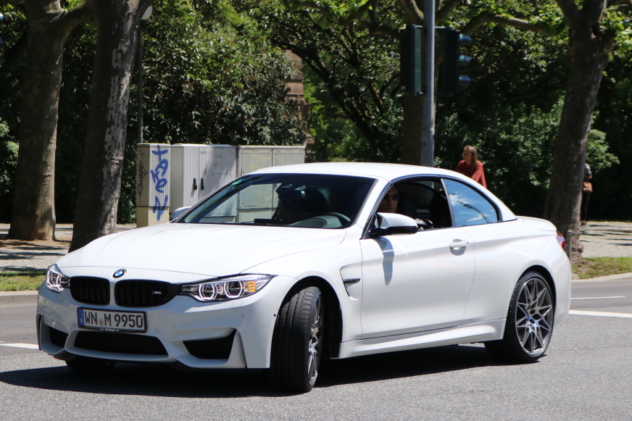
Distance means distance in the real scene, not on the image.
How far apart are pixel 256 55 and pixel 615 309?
22633mm

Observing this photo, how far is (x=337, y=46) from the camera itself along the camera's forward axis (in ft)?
119

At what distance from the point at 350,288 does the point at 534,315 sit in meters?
2.27

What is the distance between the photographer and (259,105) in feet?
114

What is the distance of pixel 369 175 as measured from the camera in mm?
8131

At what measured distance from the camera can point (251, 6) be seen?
35.2 metres

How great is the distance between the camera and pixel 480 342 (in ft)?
28.4

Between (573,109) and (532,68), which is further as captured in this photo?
(532,68)

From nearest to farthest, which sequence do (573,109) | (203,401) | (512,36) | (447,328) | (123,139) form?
(203,401)
(447,328)
(123,139)
(573,109)
(512,36)

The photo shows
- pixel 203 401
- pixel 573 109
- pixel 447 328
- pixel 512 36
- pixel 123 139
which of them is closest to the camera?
pixel 203 401

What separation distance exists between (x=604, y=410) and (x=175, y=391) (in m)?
2.68

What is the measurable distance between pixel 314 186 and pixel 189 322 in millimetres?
1843

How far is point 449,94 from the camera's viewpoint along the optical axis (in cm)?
1665

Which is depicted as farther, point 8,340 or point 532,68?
point 532,68

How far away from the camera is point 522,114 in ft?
112

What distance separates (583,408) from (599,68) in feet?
41.9

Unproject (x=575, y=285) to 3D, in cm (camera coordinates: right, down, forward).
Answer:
(392, 114, 1694)

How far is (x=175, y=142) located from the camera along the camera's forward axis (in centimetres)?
3298

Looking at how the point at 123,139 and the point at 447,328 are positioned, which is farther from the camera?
the point at 123,139

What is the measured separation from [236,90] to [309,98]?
966 inches

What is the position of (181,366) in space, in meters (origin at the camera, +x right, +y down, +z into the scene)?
(-0.82, 0.95, 6.71)

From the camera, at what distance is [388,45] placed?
117ft

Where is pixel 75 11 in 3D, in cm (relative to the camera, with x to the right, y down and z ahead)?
(-448, -372, 2033)
